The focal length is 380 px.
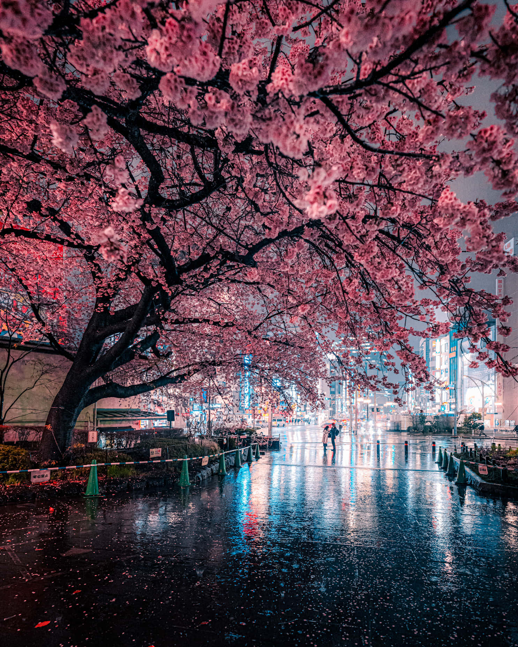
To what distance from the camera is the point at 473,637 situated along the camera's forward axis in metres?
4.42

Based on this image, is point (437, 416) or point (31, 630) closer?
point (31, 630)

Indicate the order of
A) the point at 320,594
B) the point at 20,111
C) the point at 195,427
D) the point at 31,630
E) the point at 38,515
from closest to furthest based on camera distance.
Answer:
the point at 31,630
the point at 320,594
the point at 20,111
the point at 38,515
the point at 195,427

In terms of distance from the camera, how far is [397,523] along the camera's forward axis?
927 cm

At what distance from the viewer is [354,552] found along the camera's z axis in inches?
285

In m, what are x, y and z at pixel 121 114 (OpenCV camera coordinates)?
(-2.00, -3.04, 5.55)

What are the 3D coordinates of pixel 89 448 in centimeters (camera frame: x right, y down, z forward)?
(-766, 562, 1726)

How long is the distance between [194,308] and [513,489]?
18.9 metres

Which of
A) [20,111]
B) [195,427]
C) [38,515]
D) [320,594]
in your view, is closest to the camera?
[320,594]

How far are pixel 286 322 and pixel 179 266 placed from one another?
7444 mm

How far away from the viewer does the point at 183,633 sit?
14.5ft

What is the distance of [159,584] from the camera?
5.70 meters

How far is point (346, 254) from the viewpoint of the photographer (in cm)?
775

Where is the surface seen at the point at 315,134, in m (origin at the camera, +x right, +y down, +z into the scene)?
(1.00, -3.35, 6.73)

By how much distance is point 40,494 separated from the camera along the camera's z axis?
1173cm

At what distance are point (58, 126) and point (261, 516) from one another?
9316mm

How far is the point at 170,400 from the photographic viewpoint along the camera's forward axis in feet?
133

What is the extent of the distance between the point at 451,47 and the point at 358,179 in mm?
2091

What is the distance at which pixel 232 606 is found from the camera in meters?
5.05

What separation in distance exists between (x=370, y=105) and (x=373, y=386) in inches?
368

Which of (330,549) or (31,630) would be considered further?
(330,549)

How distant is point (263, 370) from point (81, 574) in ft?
42.6
